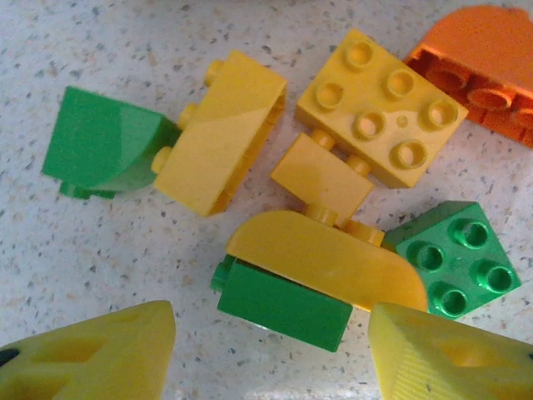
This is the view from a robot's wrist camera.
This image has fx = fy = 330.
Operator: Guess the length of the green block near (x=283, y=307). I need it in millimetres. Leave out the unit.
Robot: 42
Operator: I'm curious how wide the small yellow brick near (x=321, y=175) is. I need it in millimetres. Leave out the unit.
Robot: 19
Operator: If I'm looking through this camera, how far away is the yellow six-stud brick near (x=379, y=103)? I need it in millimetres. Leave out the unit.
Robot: 105
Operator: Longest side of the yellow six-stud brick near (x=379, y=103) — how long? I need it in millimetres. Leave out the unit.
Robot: 47
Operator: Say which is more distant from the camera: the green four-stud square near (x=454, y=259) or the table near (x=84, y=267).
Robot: table
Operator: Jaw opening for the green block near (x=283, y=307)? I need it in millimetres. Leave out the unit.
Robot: 16
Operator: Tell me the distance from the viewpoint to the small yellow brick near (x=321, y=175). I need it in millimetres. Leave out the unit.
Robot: 110
